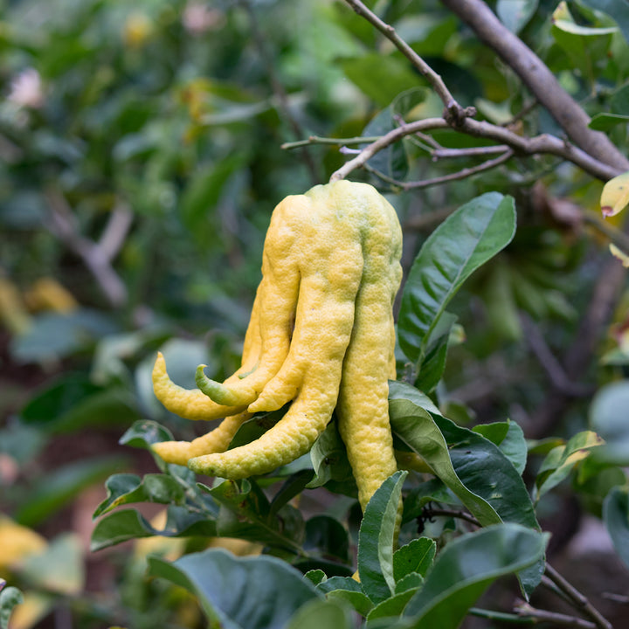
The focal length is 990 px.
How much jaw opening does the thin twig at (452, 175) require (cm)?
0.4 cm
